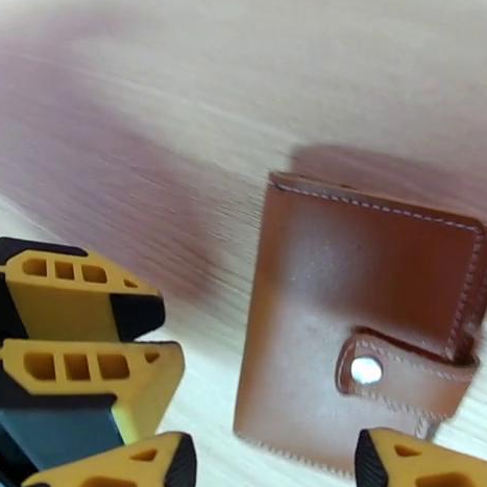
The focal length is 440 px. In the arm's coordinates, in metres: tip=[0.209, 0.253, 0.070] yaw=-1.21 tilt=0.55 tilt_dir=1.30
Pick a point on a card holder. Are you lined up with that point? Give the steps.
Card holder: pixel (372, 287)
Where the gripper would land: (348, 366)
Error right in the image ≈ 0.006 m
Error up in the image ≈ 0.027 m
Image right, in the arm's axes = (cos(yaw), sin(yaw)) = (cos(-1.21), sin(-1.21)) = (0.353, -0.936)
Image up, in the arm's axes = (-sin(yaw), cos(yaw)) = (0.936, 0.353)
Move = error right * image right + error up * image up = 0.006 * (0.353, -0.936) + 0.027 * (0.936, 0.353) = (0.027, 0.004) m
New position = tip + move = (0.209, 0.253) + (0.027, 0.004) = (0.236, 0.257) m
Length of the move = sqrt(0.027^2 + 0.004^2) = 0.027 m
Lined up (within 0.02 m)? 0.027 >= 0.02, so no
